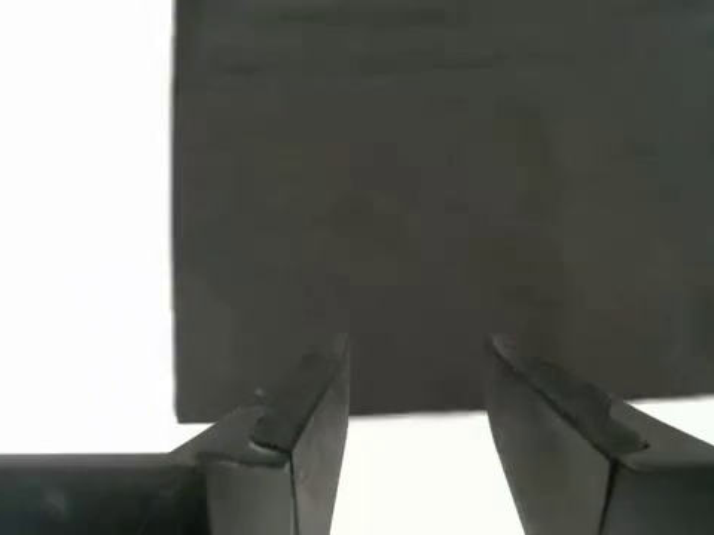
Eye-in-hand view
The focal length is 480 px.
Prompt: Can you tell how far point (469, 262) is from the camera? Answer in inches.
Response: 6.1

Prompt: Quick check: how far is point (464, 339) from point (549, 277)? Answer in inches.
Response: 1.3

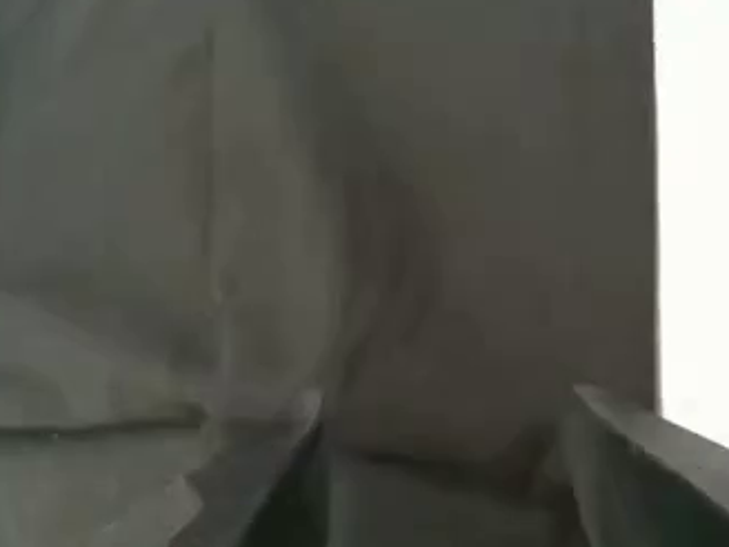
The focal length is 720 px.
Prompt: Can you tell how far point (521, 461) is from the camera? Answer in inches.
Response: 4.9

Prompt: Quick check: how far is point (432, 58) from point (521, 461)? Answer in inches.
Response: 3.4

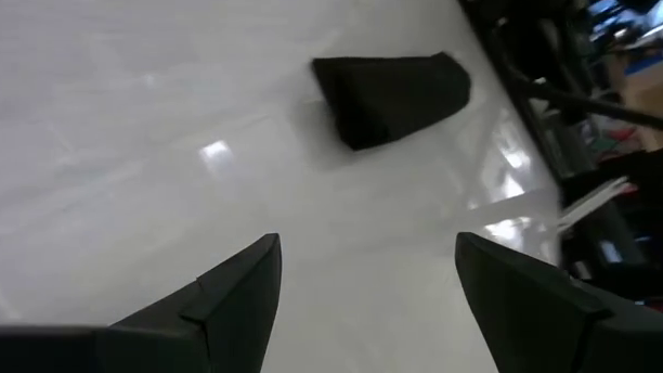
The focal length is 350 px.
Prompt: Can you tell how far point (245, 271) is from the camera? Answer in inches.
Response: 3.0

Prompt: Quick check: how far is point (212, 40) from point (351, 257)? Answer in inches.
Response: 6.3

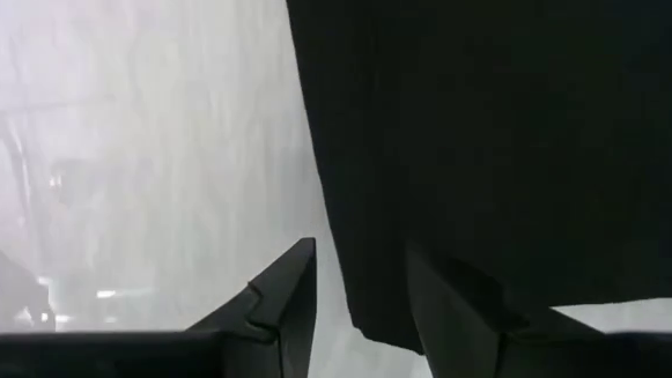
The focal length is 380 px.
Prompt: Can you tell how far point (45, 272) is from the camera? Answer in inches.
Response: 7.1

Prompt: Quick check: how far is point (172, 275) from point (403, 247)? Answer in inches.
Response: 4.1

